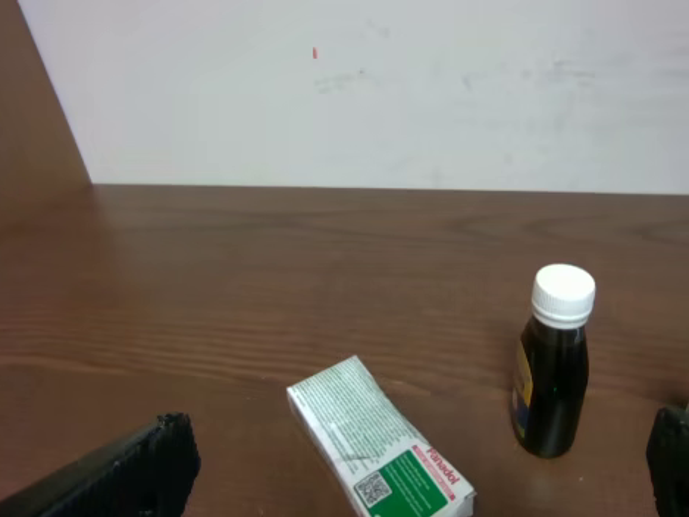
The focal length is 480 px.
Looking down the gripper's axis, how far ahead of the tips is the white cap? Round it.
roughly 13 centimeters
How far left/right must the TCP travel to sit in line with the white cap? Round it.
right: 7 centimeters
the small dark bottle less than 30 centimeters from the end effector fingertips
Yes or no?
yes
